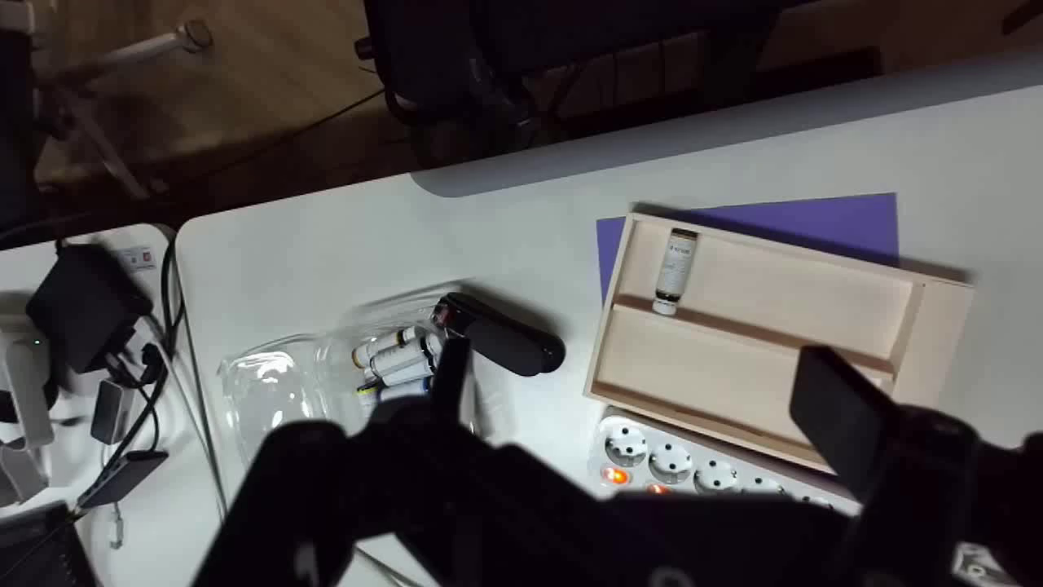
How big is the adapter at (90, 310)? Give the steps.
Real size ≈ 12.3 cm
Opposite edges: (50, 271), (125, 343)
Size in pixels = sqrt((125 - 50)^2 + (343 - 271)^2) = 104 px
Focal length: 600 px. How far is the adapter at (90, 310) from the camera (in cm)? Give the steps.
Depth = focal length * real size / size in pixels = 600 * 12.3 / 104 = 71.0 cm
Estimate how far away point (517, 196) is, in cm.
59.4
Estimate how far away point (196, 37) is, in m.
1.54
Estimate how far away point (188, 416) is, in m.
0.71
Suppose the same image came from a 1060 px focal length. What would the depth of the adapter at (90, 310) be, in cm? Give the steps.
Depth = focal length * real size / size in pixels = 1060 * 12.3 / 104 = 125.4 cm
